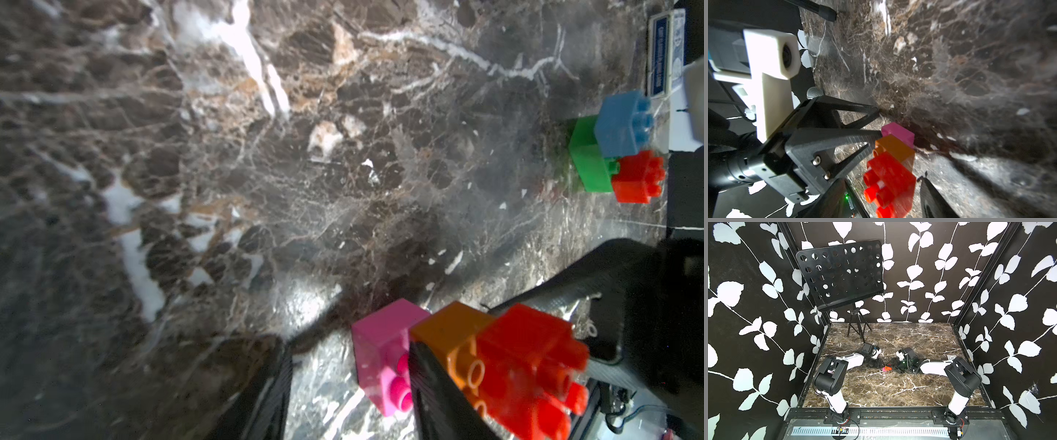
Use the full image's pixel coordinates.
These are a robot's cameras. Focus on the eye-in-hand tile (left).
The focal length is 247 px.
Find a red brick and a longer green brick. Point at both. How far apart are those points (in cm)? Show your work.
Red brick: pixel (533, 362), depth: about 8.2 cm
Longer green brick: pixel (587, 159), depth: about 21.6 cm
Offset across the image: about 17.4 cm
Depth offset = 21.6 - 8.2 = 13.4 cm
Straight-line distance = sqrt(offset across the image^2 + depth offset^2) = sqrt(17.4^2 + 13.4^2) = 22.0 cm
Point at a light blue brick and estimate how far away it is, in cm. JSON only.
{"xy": [621, 122], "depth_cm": 17.9}
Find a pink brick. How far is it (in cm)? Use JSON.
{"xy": [381, 342], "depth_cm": 9.7}
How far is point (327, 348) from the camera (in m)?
0.107
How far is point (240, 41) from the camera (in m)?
0.081
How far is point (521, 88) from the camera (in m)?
0.170
